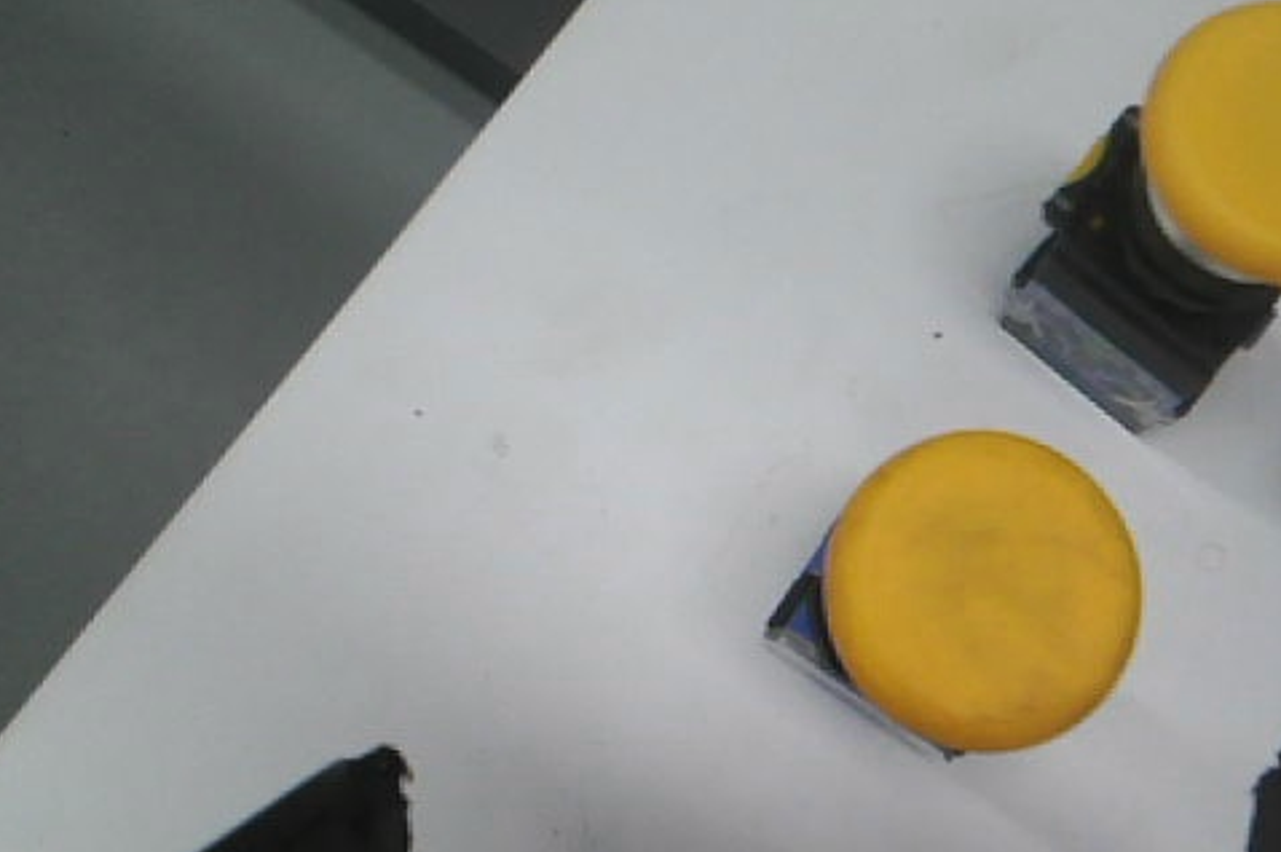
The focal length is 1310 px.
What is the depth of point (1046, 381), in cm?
24.0
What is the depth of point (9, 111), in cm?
100.3
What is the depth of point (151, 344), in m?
0.984
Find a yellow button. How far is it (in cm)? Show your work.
Pixel: (982, 569)
Edges: (983, 432), (983, 748)
Size in pixels = 748 - 432 = 316 px
Actual size: about 3.8 cm
Distance from the camera = focal length * actual size / size in pixels = 1310 * 3.8 / 316 = 15.8 cm
